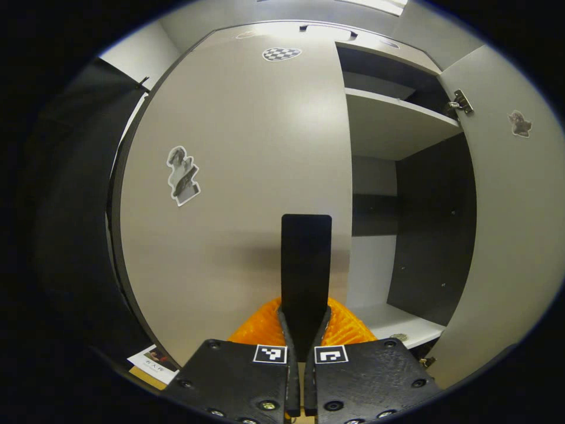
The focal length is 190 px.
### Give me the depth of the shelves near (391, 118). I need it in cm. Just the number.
22.2

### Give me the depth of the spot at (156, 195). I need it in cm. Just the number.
15.1

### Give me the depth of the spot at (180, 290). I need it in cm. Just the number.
15.1

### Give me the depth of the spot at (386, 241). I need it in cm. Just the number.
44.1

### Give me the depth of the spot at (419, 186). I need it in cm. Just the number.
33.5

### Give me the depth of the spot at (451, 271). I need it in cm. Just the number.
21.9

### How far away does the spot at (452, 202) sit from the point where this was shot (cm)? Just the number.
23.4

